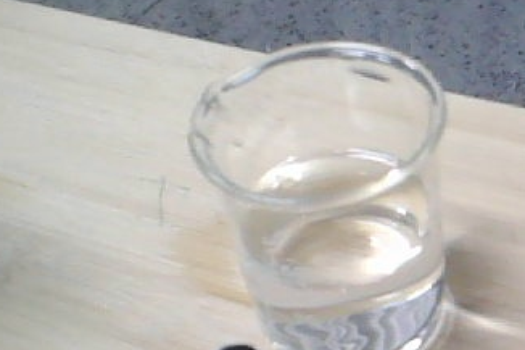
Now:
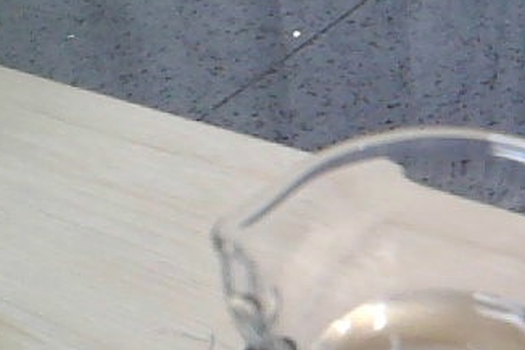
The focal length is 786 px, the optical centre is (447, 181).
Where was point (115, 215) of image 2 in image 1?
[76, 101]
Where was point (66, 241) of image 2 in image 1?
[42, 121]
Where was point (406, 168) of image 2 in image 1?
hidden
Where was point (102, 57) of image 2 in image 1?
out of view
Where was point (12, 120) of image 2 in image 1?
out of view
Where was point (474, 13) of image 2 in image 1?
out of view
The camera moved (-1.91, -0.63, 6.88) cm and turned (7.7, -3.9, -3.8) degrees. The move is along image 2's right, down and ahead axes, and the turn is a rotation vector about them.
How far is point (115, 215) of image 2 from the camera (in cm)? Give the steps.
In image 1: (76, 101)
Lens distortion: small
Without the rotation = (76, 101) rotated by (-7.7, 3.9, 3.8) degrees = (144, 186)
Disparity in x = 144 - 115 = 29 px
Pixels from centre = 144 - 447 = -303 px
Depth = (focal length * move right - pixels from centre * move ahead) / disparity = (786 * (-1.91) - (-303) * 6.88) / 29 = (-1501.26 - (-2084.64)) / 29 = 583.38 / 29 = 20.1 cm
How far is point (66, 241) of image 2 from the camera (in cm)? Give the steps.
In image 1: (42, 121)
Lens distortion: small
Without the rotation = (42, 121) rotated by (-7.7, 3.9, 3.8) degrees = (110, 203)
Disparity in x = 110 - 66 = 44 px
Pixels from centre = 110 - 447 = -337 px
Depth = (focal length * move right - pixels from centre * move ahead) / disparity = (786 * (-1.91) - (-337) * 6.88) / 44 = (-1501.26 - (-2318.56)) / 44 = 817.3 / 44 = 18.6 cm
